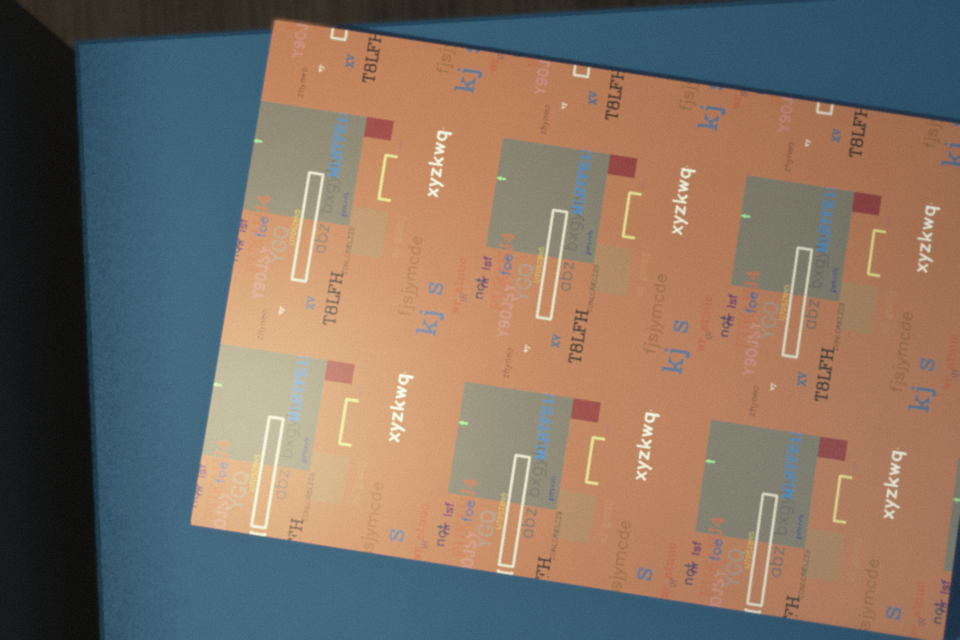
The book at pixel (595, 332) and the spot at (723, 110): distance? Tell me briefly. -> Just about 0.075 m.
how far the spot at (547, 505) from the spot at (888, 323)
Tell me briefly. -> Best guess: 0.112 m.
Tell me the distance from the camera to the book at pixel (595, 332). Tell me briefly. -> About 0.379 m from the camera.
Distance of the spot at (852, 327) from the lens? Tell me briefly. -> 0.379 m.
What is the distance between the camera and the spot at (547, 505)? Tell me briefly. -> Maybe 0.376 m.
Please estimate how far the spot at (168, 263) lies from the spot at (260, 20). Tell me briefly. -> I'd say 0.800 m.
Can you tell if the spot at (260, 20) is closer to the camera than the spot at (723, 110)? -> nope
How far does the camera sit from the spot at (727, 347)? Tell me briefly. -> 0.379 m or so.
